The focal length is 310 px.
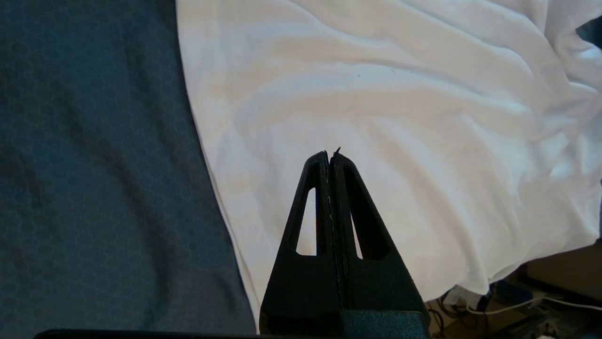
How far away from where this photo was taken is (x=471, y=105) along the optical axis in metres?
0.349

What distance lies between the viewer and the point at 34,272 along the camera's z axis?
0.170 m

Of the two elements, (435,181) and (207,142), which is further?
(435,181)

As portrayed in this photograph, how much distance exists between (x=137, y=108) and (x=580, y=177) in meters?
0.639

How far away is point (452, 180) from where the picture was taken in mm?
346

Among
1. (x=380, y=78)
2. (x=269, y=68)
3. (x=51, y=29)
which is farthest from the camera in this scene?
(x=380, y=78)

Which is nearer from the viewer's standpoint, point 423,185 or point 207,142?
point 207,142

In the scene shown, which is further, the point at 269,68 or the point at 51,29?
the point at 269,68

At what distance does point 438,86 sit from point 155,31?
10.44 inches

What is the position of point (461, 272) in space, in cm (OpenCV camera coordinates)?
(20.1, 12.5, 38.2)

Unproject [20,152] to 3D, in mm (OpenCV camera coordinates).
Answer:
(-150, -11, 162)

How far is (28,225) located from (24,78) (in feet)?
0.259

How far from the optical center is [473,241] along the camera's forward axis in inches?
14.87

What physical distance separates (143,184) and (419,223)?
269 millimetres

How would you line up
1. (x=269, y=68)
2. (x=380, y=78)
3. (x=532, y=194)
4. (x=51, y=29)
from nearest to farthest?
(x=51, y=29) → (x=269, y=68) → (x=380, y=78) → (x=532, y=194)

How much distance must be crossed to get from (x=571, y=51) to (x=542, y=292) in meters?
1.135

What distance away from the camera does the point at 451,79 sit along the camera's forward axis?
326mm

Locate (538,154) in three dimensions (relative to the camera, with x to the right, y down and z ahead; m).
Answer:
(0.336, -0.028, 0.429)

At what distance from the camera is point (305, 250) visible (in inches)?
10.13

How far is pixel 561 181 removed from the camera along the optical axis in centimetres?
46.5

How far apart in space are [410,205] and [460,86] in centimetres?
14.5

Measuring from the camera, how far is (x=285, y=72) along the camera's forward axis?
0.751ft

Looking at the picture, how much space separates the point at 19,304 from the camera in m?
0.169
